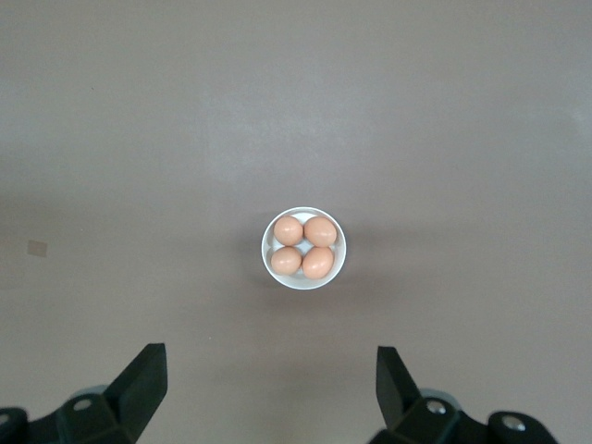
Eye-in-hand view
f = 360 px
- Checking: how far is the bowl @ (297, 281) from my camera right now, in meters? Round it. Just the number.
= 0.52
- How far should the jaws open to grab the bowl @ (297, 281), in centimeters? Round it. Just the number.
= 12
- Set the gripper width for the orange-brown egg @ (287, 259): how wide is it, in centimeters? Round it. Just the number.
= 4
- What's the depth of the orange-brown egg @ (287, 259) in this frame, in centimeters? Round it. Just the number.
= 51
